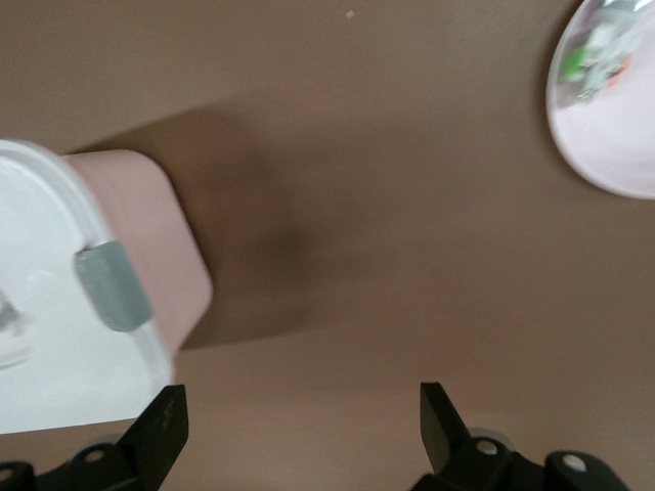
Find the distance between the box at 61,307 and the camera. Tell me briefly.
It's 29.3 cm away.
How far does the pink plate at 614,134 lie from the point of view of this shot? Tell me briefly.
The pink plate at 614,134 sits about 31.8 cm away.
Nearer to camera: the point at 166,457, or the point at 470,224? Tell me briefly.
The point at 166,457 sits closer.
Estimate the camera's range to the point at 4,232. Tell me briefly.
The point at 4,232 sits about 27.6 cm away.
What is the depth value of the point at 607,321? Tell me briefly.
That's 37.6 cm.
